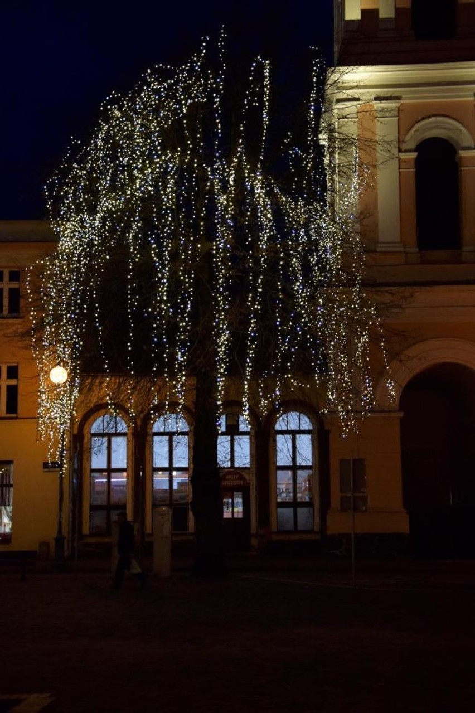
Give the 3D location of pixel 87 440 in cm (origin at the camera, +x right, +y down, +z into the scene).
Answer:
(-503, 280, 3681)

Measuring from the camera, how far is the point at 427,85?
112 ft

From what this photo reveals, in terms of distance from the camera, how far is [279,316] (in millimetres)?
24156

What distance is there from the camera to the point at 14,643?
580 inches

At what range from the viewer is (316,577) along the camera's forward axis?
89.5 feet

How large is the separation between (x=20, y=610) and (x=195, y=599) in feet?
10.8

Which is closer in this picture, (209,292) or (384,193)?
(209,292)

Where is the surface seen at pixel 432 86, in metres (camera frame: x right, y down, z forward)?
(6.06, -8.39, 34.19)

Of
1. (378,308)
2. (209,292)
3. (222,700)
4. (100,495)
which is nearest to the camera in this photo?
(222,700)

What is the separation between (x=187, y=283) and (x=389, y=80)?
14031mm

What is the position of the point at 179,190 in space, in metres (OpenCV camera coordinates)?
(-1.30, -3.72, 24.73)

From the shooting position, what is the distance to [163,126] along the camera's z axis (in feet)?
81.5

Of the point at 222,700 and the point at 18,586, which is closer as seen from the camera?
the point at 222,700

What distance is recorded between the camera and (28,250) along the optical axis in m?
36.9

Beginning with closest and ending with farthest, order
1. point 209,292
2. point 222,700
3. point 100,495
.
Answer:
point 222,700
point 209,292
point 100,495

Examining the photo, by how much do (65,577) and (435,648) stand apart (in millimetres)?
16117

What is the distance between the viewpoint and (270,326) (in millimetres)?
24047

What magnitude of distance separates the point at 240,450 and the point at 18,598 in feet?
52.4

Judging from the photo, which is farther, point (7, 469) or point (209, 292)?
point (7, 469)

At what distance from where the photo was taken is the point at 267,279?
24.1m

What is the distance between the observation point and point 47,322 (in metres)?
26.7

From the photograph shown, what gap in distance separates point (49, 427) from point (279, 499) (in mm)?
7896

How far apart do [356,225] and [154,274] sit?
11341 mm
